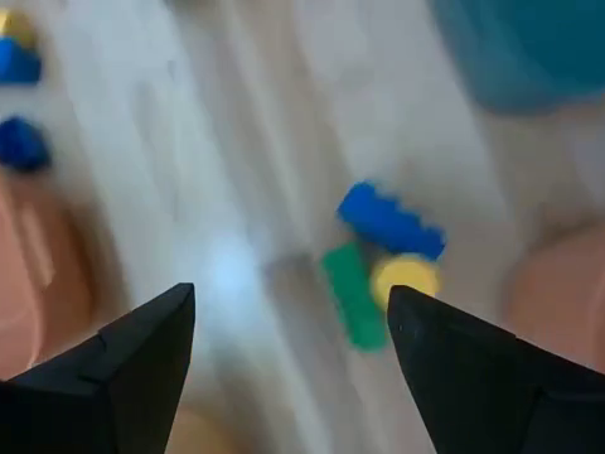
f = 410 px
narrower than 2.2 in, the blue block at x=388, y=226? Yes.
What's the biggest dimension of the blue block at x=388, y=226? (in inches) 2.5 in.
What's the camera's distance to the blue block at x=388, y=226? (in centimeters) 23.8 cm.
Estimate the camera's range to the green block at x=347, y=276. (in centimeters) 24.2 cm.
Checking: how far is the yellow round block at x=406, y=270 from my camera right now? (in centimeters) 21.2 cm.
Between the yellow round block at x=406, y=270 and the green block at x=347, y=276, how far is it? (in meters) 0.039 m.
